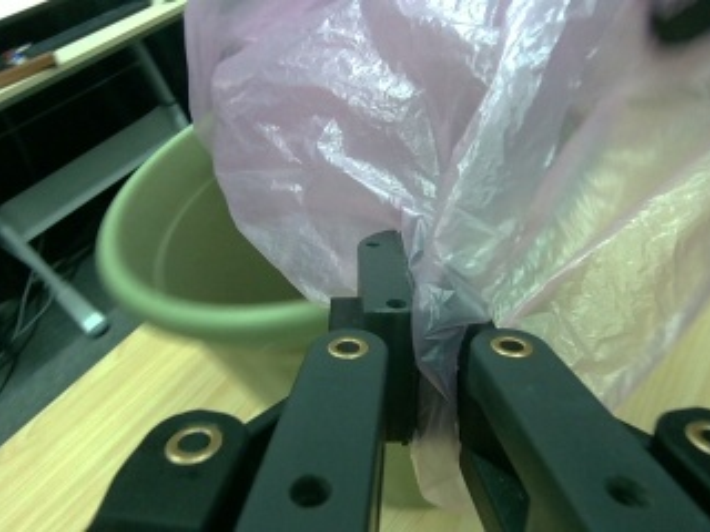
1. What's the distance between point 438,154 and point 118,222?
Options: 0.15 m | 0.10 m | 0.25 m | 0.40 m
0.15 m
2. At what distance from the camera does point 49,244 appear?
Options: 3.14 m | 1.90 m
1.90 m
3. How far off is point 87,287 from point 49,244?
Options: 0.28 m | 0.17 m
0.28 m
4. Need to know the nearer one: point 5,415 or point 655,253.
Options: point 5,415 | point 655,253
point 655,253
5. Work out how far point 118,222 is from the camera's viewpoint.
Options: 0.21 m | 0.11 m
0.21 m
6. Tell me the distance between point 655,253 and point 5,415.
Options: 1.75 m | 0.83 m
1.75 m
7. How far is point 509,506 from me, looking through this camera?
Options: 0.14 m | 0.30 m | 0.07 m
0.07 m
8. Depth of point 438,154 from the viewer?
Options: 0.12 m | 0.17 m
0.12 m
